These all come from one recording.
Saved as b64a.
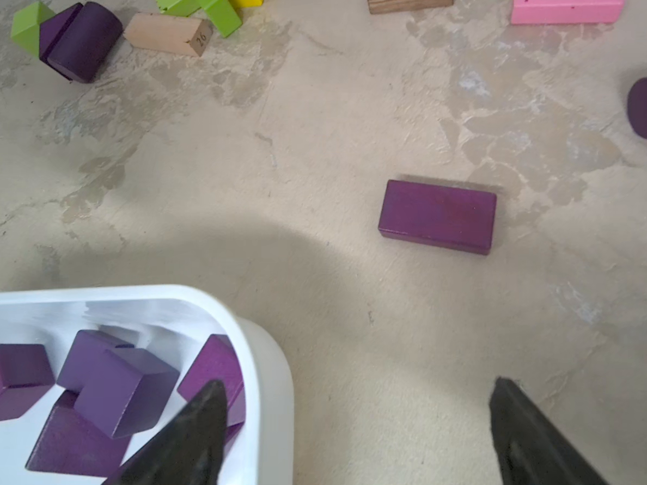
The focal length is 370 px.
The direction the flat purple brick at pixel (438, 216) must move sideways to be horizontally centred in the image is left.
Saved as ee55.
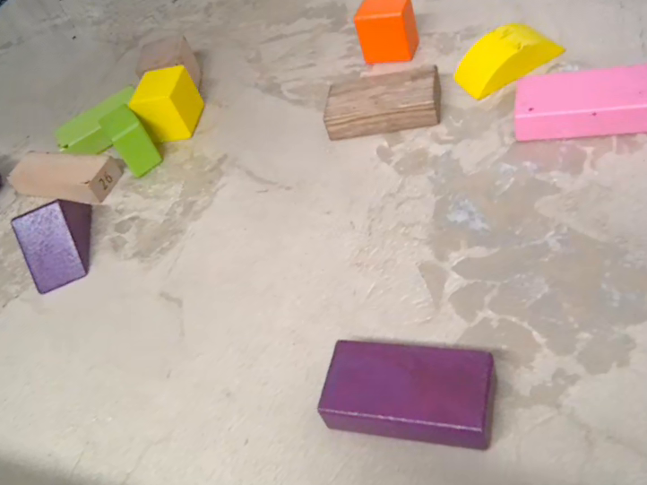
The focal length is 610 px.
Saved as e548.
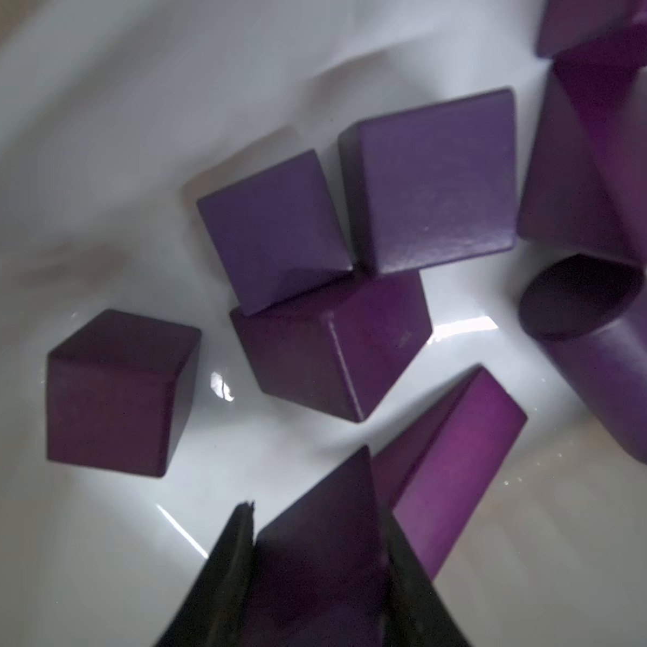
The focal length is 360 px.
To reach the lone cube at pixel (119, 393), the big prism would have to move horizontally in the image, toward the left.
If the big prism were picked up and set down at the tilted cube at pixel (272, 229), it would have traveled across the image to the left.
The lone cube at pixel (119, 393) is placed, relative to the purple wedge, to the left in this shot.
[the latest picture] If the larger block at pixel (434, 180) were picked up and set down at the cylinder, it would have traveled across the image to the right.
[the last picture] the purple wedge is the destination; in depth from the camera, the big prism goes farther
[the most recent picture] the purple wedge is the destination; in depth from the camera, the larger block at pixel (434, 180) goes farther
